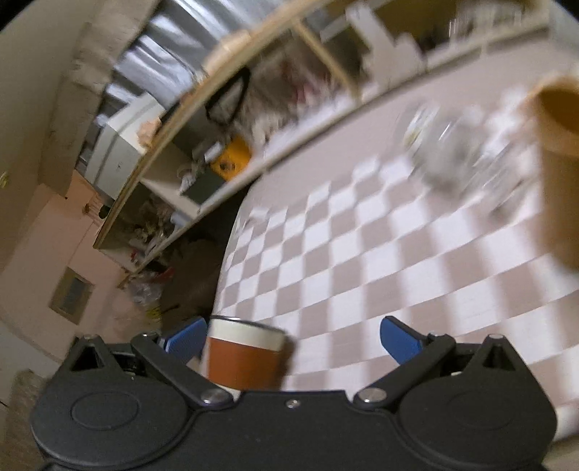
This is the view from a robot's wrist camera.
Operator: Looking at this photo, would you say point 318,342 is nearer to the camera than point 288,62? Yes or no?
Robot: Yes
Operator: Is point 470,269 more than 7.9 centimeters from where the picture was taken? Yes or no?
Robot: Yes
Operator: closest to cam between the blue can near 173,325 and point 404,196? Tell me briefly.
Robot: I can't spot any blue can.
Operator: Point to any cup.
Robot: 244,357
